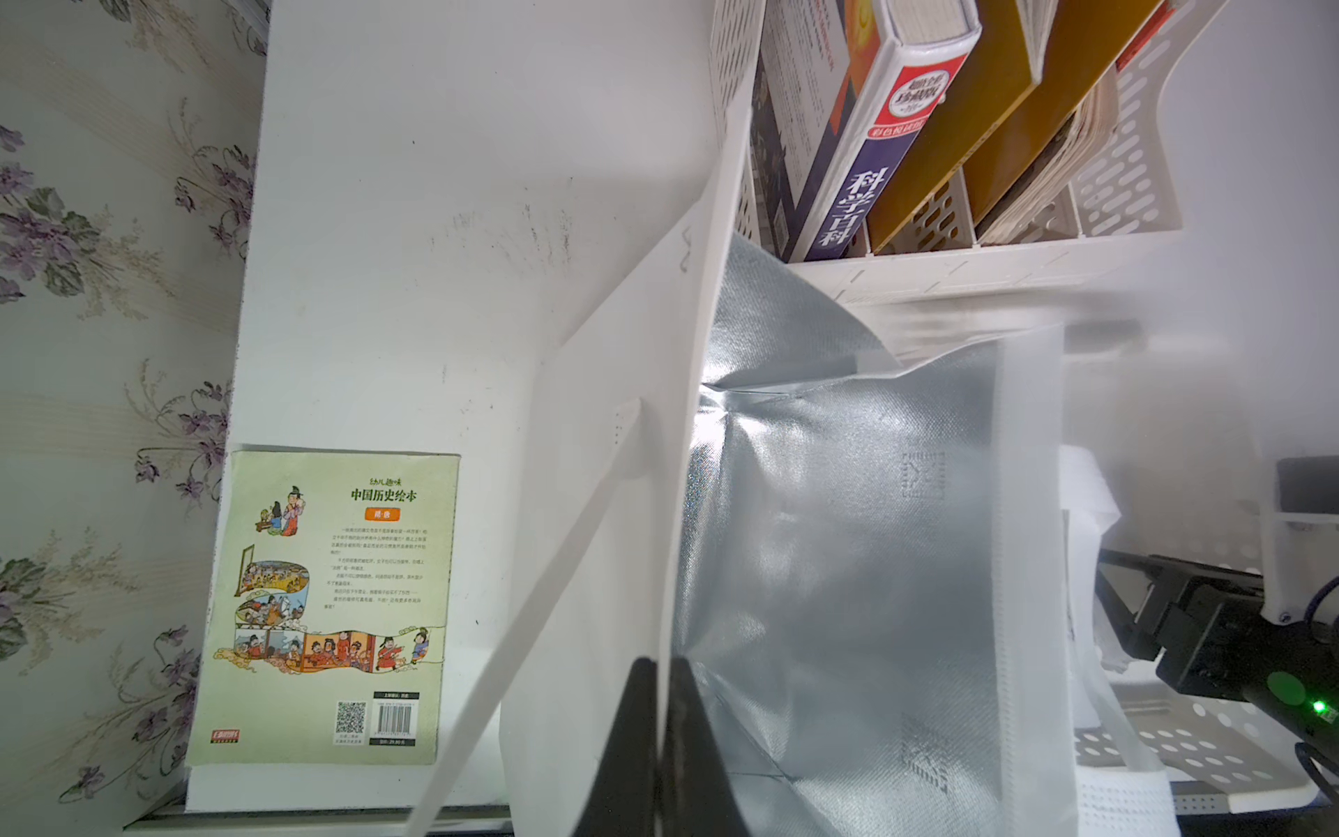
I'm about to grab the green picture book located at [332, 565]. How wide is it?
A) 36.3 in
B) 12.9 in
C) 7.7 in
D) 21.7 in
C) 7.7 in
